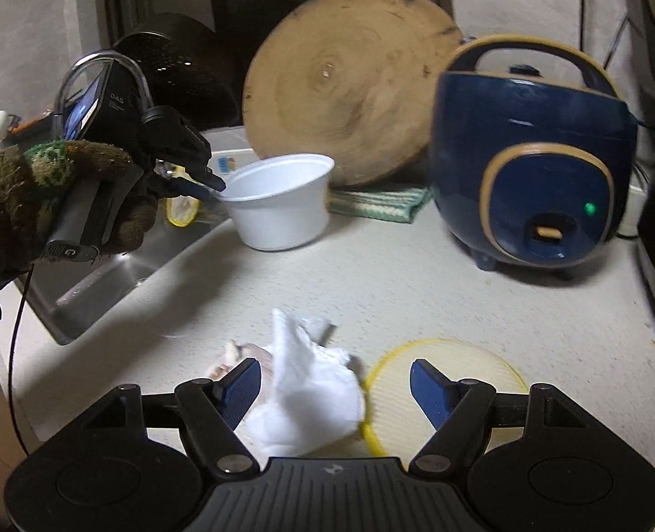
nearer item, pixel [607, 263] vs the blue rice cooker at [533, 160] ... the blue rice cooker at [533, 160]
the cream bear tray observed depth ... not in view
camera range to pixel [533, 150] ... 19.9 cm
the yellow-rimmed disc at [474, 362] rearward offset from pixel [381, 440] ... 3.9 cm
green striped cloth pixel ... [375, 201]
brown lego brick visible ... N
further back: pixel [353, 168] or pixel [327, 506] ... pixel [353, 168]
